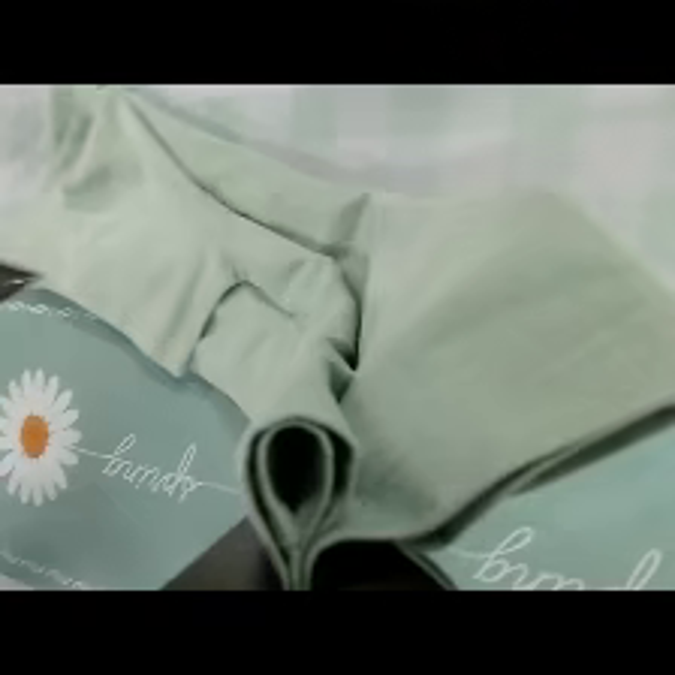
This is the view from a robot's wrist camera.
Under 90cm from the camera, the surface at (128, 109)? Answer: yes
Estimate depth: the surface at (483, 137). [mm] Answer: 407mm
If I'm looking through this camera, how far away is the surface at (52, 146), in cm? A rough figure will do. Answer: 61cm
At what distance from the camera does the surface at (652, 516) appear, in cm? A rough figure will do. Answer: 36cm
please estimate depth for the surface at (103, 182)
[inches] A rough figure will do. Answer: 23in
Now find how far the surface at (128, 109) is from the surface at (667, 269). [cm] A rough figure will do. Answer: 42cm
